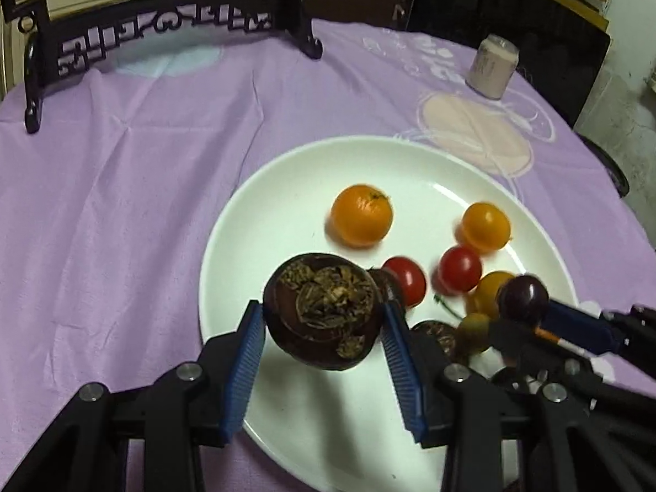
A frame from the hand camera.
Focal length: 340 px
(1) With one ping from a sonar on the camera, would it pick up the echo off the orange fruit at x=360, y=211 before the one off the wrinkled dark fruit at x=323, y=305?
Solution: no
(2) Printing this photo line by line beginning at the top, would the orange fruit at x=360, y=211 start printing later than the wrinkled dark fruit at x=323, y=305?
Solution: no
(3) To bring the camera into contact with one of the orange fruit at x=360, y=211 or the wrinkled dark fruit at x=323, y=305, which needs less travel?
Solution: the wrinkled dark fruit
